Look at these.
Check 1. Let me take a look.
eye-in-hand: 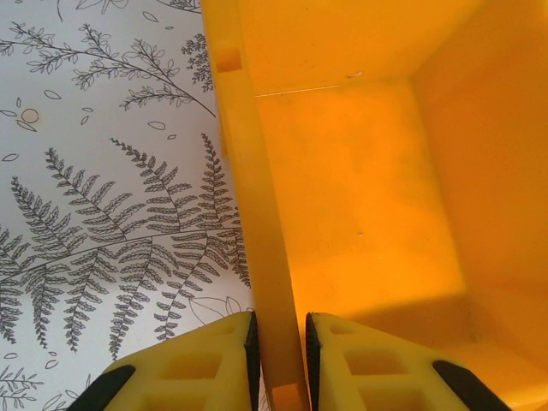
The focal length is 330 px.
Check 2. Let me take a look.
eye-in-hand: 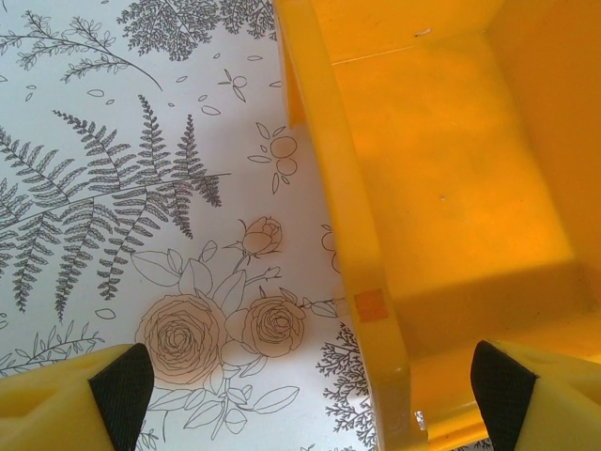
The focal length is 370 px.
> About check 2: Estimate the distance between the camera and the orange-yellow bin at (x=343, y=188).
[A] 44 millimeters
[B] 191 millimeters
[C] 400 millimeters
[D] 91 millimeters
D
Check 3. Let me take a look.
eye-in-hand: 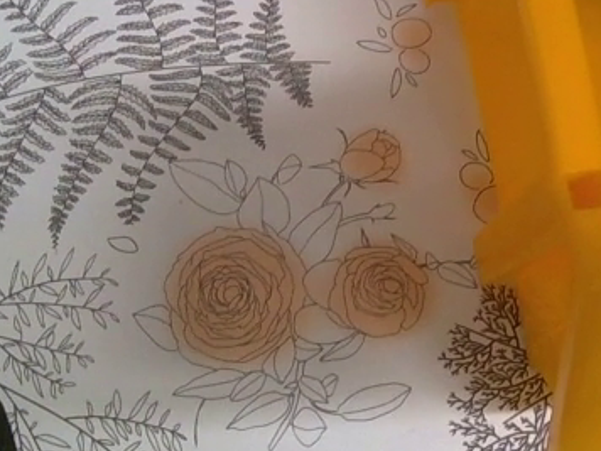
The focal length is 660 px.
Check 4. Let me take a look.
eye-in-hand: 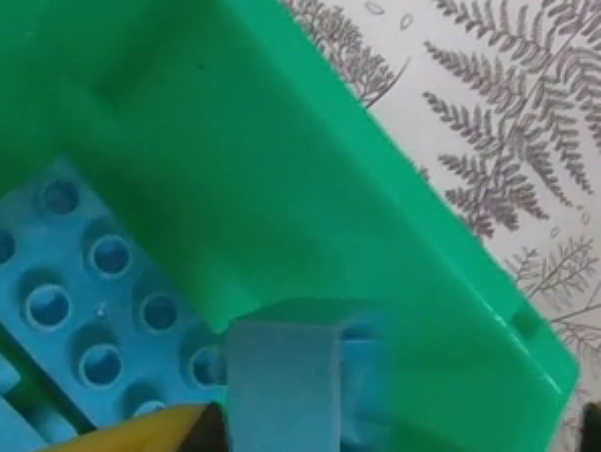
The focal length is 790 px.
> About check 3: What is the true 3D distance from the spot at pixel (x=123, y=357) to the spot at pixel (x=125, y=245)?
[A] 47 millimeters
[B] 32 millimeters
B
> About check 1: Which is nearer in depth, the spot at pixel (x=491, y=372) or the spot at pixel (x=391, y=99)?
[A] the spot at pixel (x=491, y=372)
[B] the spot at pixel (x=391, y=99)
A
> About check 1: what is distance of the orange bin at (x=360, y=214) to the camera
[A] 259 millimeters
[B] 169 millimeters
B
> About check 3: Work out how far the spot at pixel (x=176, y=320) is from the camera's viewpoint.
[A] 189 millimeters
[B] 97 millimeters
A
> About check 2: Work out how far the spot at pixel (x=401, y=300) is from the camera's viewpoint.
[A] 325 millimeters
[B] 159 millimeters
B
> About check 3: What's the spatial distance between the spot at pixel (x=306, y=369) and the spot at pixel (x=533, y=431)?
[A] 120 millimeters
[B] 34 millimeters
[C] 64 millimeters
C
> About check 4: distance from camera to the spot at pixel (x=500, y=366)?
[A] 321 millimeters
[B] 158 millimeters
B
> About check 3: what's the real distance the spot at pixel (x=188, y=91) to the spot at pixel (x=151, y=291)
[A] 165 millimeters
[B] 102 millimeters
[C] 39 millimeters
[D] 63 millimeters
D
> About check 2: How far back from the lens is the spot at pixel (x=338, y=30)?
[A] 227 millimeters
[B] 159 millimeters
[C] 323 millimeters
B
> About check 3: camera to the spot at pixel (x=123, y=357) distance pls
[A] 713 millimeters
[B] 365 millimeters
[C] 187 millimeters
C
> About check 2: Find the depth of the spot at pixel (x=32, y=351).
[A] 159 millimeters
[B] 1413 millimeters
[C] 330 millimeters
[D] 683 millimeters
A
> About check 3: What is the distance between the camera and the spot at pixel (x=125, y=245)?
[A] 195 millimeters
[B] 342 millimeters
A
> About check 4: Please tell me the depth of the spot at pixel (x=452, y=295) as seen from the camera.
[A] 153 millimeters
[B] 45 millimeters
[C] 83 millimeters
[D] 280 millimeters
A
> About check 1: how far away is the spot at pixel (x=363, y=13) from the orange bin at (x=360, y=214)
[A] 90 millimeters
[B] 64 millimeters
A
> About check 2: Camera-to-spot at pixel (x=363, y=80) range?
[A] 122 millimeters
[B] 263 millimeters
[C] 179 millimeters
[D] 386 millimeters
C
